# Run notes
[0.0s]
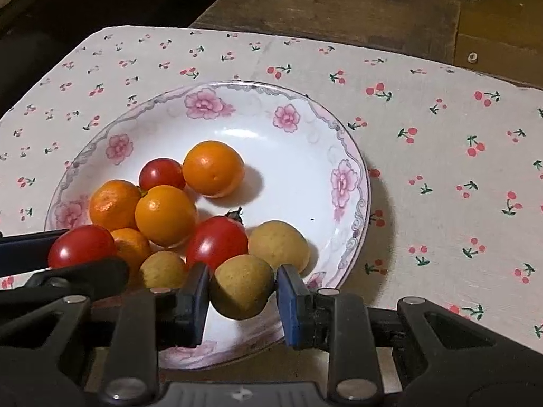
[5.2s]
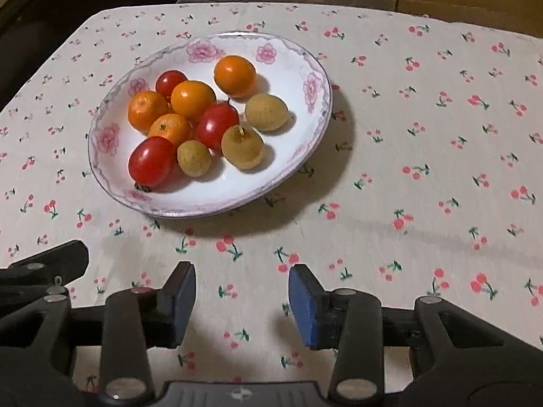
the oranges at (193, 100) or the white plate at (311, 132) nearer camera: The white plate
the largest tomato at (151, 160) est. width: 3.6 cm
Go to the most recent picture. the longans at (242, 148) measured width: 3.2 cm
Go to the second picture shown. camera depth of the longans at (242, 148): 25.9 cm
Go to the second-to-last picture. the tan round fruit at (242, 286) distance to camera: 13.3 cm
